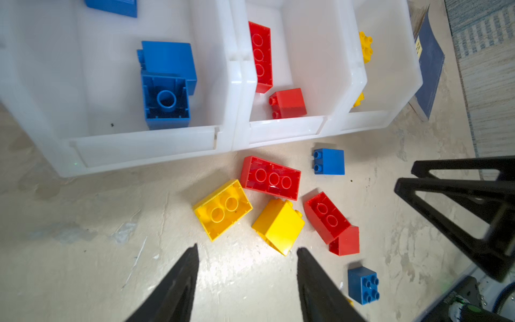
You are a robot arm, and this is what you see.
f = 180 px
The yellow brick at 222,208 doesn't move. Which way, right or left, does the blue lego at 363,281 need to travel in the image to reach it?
Left.
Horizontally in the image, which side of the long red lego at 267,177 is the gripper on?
Left.
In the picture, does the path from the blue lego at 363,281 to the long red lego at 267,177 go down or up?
Up.
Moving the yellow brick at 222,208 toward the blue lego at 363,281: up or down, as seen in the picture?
Down.
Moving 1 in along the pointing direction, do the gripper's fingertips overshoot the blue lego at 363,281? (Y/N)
N.
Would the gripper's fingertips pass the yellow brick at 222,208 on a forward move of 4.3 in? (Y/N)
Y.
